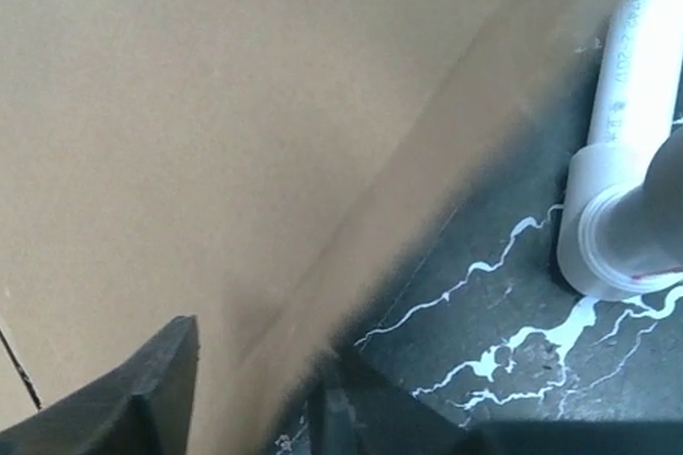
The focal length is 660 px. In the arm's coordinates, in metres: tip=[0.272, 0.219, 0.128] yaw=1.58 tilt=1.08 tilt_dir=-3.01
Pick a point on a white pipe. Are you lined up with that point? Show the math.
White pipe: at (617, 268)
Spot straight below the gripper: (321, 350)
Gap right in the picture ≈ 0.093 m
Gap up in the picture ≈ 0.019 m
Picture right, in the arm's axes = (cos(yaw), sin(yaw)) = (cos(1.58), sin(1.58)) = (-0.009, 1.000)
Picture up, in the arm's axes = (-sin(yaw), cos(yaw)) = (-1.000, -0.009)
Move = gap right · picture right + gap up · picture up = 0.093 · (-0.009, 1.000) + 0.019 · (-1.000, -0.009) = (-0.020, 0.093) m
New position = tip + move = (0.272, 0.219) + (-0.020, 0.093) = (0.252, 0.312) m
Length of the move = √((-0.020)² + 0.093²) = 0.095 m
Lined up (within 0.02 m)? 0.095 ≥ 0.02, so no
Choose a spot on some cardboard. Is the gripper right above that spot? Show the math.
Cardboard: at (189, 80)
Spot straight below the gripper: (321, 350)
Gap right in the picture ≈ -0.051 m
Gap up in the picture ≈ 0.110 m
Picture right, in the arm's axes = (cos(yaw), sin(yaw)) = (cos(1.58), sin(1.58)) = (-0.009, 1.000)
Picture up, in the arm's axes = (-sin(yaw), cos(yaw)) = (-1.000, -0.009)
Move = gap right · picture right + gap up · picture up = -0.051 · (-0.009, 1.000) + 0.110 · (-1.000, -0.009) = (-0.110, -0.052) m
New position = tip + move = (0.272, 0.219) + (-0.110, -0.052) = (0.162, 0.167) m
Length of the move = √((-0.110)² + (-0.052)²) = 0.122 m
Lined up (within 0.02 m)? 0.122 ≥ 0.02, so no
